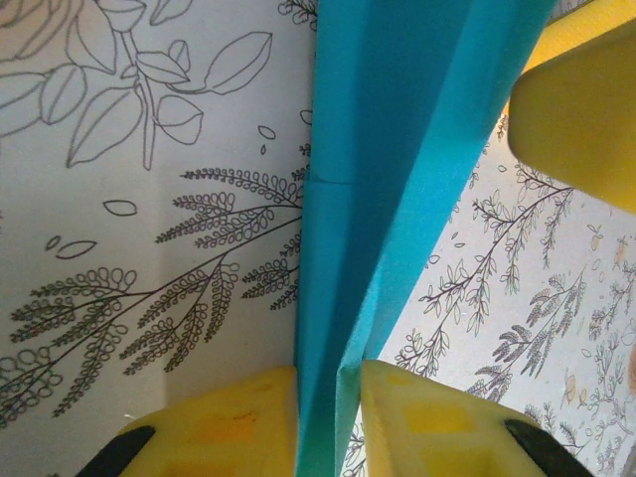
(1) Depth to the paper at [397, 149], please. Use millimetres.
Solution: 97 mm.
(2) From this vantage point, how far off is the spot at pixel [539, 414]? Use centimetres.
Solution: 17.5 cm.
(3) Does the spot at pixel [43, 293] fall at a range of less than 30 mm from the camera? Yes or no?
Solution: No.
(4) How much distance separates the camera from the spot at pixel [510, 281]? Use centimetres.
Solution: 15.3 cm.
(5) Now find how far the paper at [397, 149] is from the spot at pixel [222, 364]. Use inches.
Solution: 2.6 in.
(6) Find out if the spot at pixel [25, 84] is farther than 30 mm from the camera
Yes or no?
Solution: Yes.
